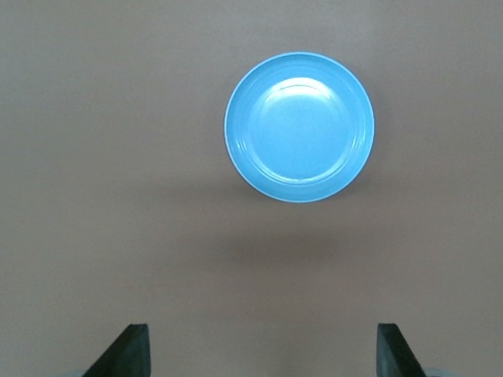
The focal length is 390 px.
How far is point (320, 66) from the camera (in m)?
0.503
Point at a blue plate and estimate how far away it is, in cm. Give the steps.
Position in the image: (299, 117)
Endpoints: (225, 127), (373, 127)
Span in the image = 373 - 225 = 148 px
Actual span ≈ 19.7 cm
Depth = focal length · actual span / span in the image = 390 · 19.7 / 148 = 51.9 cm
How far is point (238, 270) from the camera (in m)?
0.574
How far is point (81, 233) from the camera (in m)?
0.558
